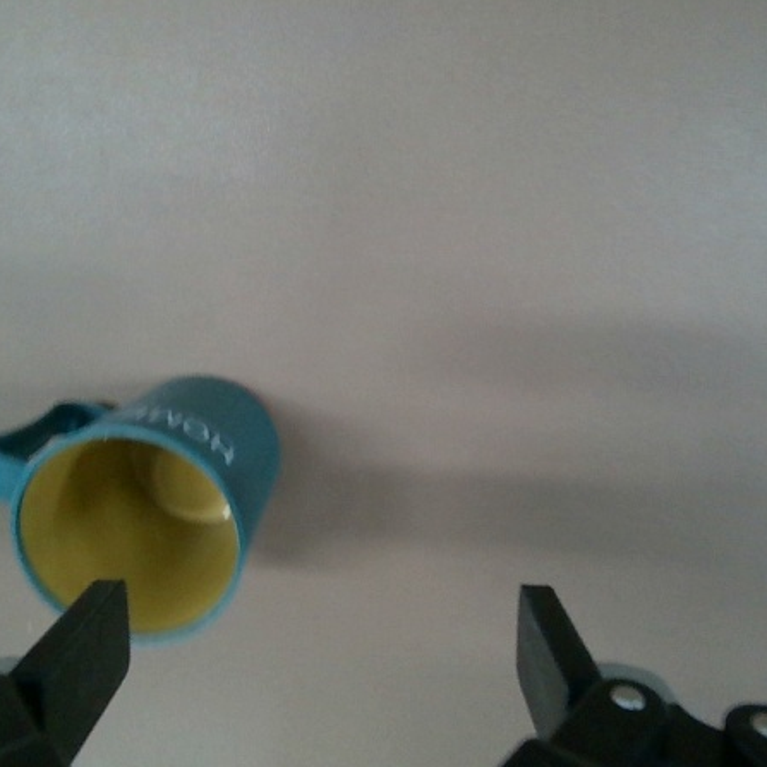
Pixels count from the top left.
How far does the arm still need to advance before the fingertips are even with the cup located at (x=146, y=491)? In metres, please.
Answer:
Looks like 0.161 metres.
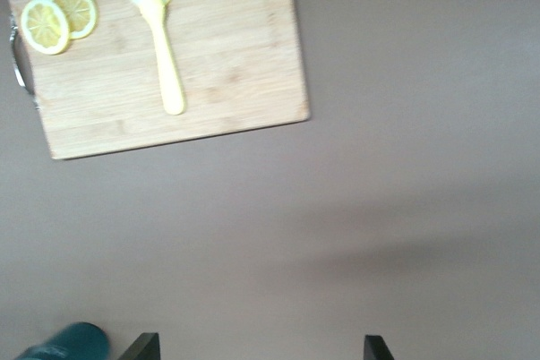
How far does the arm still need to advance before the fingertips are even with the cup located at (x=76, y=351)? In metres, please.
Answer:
Looks like 0.265 metres.
